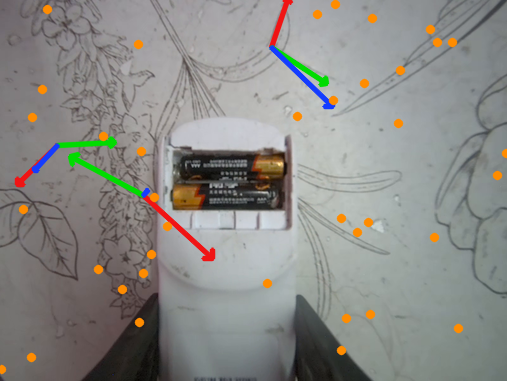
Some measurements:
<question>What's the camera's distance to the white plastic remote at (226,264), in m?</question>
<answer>0.080</answer>
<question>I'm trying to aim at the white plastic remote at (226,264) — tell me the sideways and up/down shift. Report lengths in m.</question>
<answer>right: 0.001, up: 0.027</answer>
